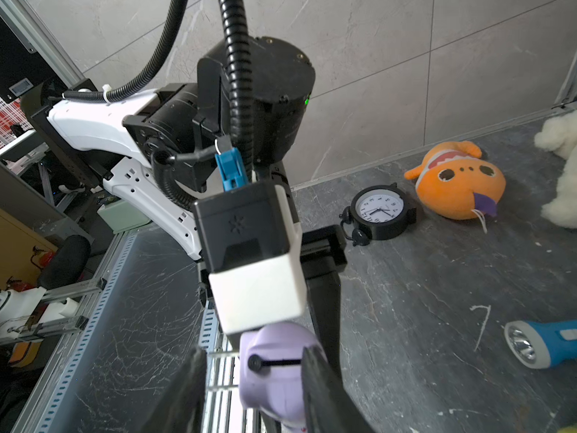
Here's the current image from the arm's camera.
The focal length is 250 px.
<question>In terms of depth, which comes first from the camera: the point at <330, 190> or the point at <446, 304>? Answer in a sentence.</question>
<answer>The point at <446, 304> is the nearer one.</answer>
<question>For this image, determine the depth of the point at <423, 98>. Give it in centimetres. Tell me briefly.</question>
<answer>Roughly 61.9 centimetres from the viewpoint.</answer>
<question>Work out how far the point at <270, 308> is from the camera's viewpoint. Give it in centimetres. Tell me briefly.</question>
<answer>Depth: 8.4 centimetres.</answer>
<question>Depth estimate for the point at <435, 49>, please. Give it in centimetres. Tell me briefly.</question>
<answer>55.3 centimetres from the camera.</answer>
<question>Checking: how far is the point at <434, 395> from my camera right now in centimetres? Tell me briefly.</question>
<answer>Roughly 34.6 centimetres.</answer>
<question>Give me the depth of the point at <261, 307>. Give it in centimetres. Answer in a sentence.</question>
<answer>Its depth is about 8.3 centimetres.</answer>
